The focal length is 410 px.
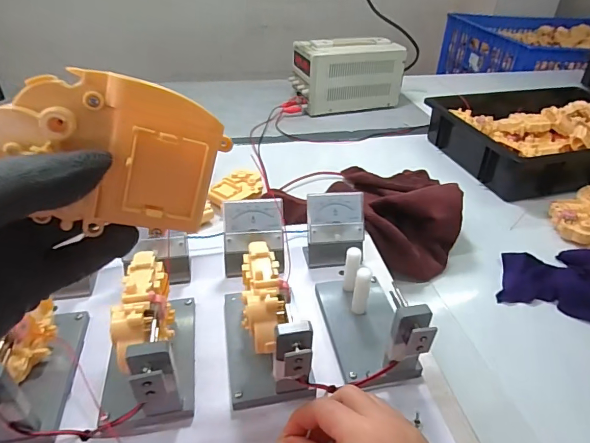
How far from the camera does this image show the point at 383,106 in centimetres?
105.3

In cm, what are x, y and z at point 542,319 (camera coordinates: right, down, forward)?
(31.4, 12.5, 50.3)

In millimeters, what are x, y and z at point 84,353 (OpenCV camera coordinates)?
(-184, 116, 369)

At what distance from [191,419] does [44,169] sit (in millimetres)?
236

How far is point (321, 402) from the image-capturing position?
293 millimetres

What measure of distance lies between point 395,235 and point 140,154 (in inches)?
15.46

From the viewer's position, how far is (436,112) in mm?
863

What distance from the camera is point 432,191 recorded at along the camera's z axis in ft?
1.854

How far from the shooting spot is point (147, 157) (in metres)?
0.194

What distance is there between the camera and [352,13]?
2.201 meters

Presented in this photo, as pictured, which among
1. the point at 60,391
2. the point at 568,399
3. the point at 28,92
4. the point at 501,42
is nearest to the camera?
the point at 28,92

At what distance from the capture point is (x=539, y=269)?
55.4 centimetres

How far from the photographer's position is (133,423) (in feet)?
1.019

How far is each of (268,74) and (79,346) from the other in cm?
224.0

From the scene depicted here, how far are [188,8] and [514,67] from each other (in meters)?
1.612

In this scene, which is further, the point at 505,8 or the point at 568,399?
the point at 505,8

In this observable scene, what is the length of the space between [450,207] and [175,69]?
206.6cm

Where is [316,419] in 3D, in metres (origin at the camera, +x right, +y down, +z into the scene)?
(0.015, 0.138, 0.285)

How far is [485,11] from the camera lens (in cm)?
228.3

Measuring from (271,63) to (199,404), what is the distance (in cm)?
227.0

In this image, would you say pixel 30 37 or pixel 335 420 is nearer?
pixel 335 420

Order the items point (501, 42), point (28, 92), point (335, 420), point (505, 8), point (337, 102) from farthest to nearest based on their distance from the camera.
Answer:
point (505, 8) → point (501, 42) → point (337, 102) → point (335, 420) → point (28, 92)

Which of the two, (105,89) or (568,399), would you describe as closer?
(105,89)
